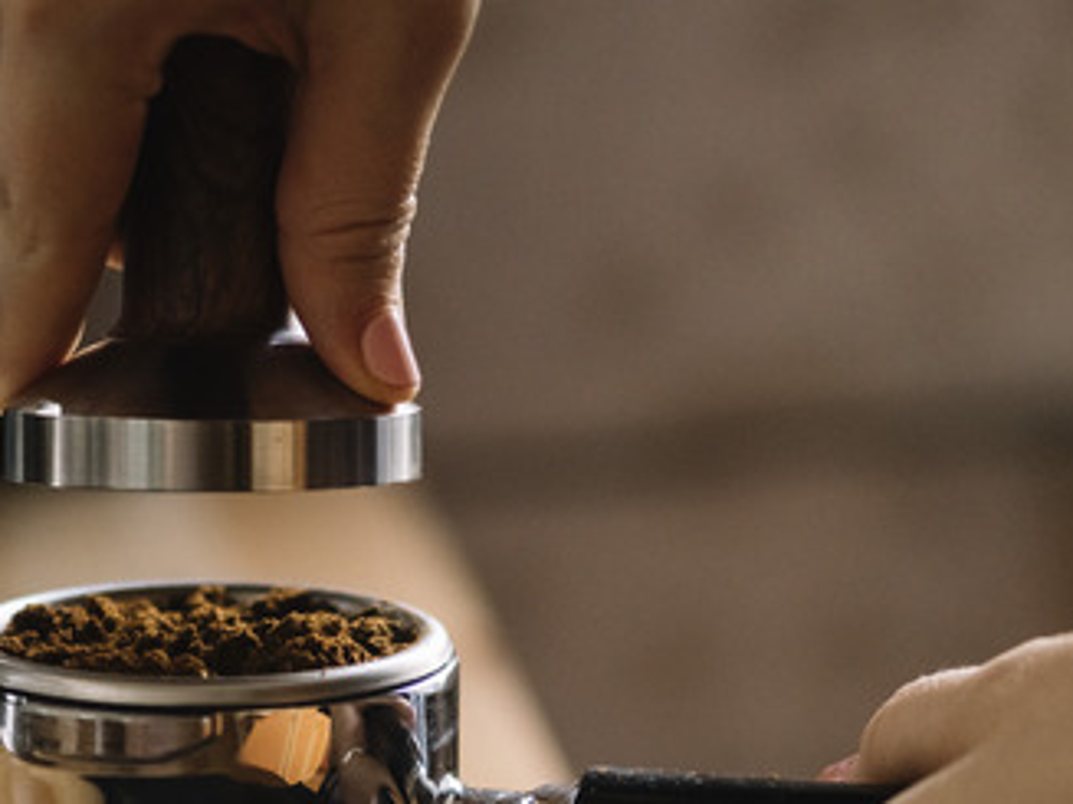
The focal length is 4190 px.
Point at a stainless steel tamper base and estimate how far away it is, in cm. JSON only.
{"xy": [208, 421], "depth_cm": 57.3}
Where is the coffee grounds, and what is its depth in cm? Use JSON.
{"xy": [201, 634], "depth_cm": 59.2}
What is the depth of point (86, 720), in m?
0.569
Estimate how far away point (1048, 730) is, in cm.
55.7
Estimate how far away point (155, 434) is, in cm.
57.2
